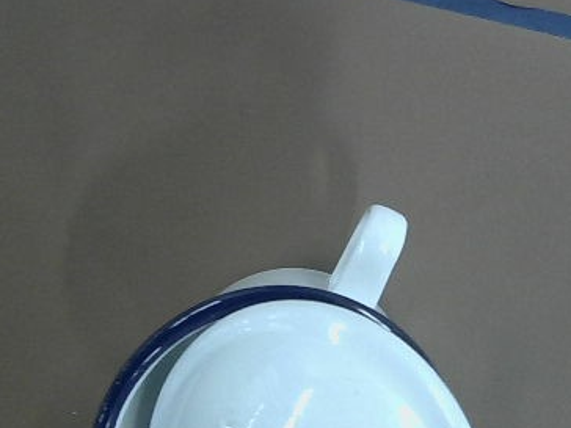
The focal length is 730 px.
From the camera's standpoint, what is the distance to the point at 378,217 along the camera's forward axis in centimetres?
24.6

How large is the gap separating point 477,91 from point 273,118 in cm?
8.8

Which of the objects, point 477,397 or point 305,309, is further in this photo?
point 477,397

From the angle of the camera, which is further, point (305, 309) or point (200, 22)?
point (200, 22)

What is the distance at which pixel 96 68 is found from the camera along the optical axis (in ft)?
1.028

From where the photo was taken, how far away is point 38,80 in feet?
1.033

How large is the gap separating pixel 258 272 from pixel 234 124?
64 mm

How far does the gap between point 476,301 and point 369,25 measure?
0.417 feet

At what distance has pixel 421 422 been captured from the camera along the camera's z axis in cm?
20.1

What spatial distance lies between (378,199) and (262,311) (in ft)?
0.381

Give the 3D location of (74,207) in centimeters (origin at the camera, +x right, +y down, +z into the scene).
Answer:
(-8.9, -0.3, 31.7)

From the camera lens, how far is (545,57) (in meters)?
0.302

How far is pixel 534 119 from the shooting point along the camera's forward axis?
0.304 meters

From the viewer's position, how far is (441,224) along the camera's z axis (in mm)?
309

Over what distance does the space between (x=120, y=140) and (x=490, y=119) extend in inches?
6.23

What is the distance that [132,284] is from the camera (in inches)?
12.52

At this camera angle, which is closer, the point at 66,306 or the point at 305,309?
the point at 305,309

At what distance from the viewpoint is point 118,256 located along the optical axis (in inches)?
12.51

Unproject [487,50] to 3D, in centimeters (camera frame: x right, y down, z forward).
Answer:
(8.6, -7.0, 30.4)

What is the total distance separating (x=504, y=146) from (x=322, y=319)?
143 mm

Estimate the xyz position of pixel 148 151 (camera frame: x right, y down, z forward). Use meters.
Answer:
(-0.058, -0.027, 0.314)
